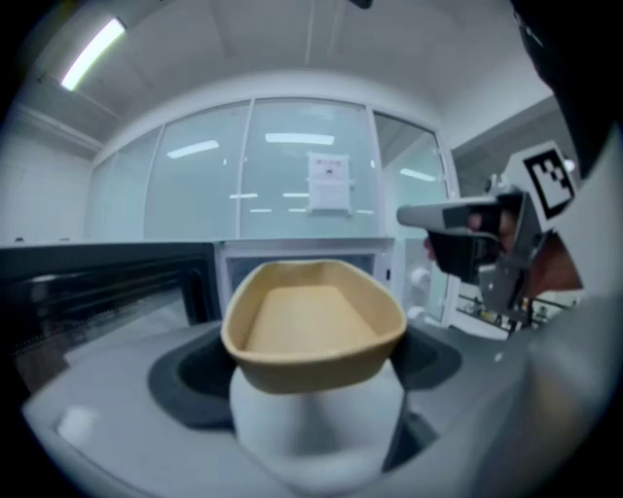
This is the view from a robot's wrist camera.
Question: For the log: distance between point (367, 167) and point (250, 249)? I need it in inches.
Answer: Just about 46.6 in.

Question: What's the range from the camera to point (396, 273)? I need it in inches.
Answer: The depth is 10.0 in.

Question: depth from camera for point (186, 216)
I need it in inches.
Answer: The depth is 36.9 in.

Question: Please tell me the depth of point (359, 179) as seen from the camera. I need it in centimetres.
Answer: It's 104.5 cm away.

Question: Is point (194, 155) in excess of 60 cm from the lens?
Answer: yes

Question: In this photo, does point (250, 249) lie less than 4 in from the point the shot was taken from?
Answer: no

